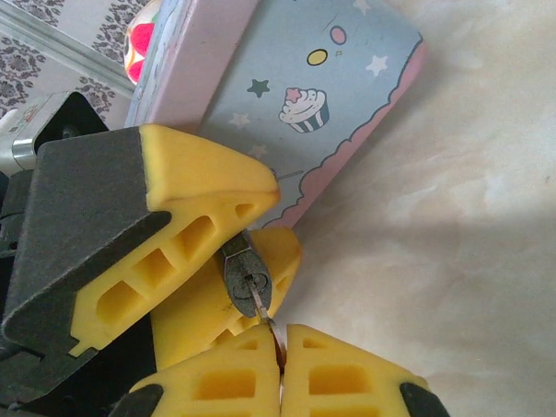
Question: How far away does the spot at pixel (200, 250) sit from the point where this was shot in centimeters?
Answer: 8.9 centimeters.

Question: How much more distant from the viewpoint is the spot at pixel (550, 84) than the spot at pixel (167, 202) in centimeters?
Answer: 3.3 centimeters.

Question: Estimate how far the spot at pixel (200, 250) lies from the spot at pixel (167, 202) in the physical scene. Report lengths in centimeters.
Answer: 1.5 centimeters.

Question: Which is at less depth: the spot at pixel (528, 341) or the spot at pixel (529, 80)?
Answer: The spot at pixel (528, 341).

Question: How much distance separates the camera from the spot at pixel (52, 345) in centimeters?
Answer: 7.8 centimeters.

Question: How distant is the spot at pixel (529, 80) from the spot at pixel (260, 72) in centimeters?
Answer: 9.0 centimeters.

